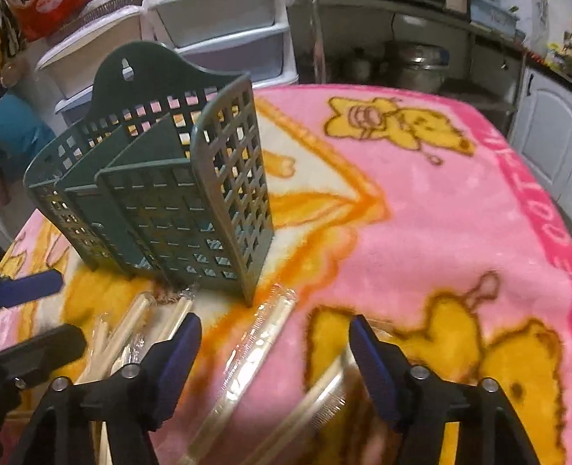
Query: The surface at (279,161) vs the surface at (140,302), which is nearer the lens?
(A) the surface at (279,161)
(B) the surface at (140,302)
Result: B
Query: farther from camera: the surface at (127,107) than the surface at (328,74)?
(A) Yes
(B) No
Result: B
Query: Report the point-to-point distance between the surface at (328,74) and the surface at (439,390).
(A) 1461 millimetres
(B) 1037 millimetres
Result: B
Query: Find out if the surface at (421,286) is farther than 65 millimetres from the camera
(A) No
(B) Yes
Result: B
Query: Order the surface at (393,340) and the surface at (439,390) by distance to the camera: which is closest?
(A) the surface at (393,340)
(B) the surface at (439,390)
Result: B
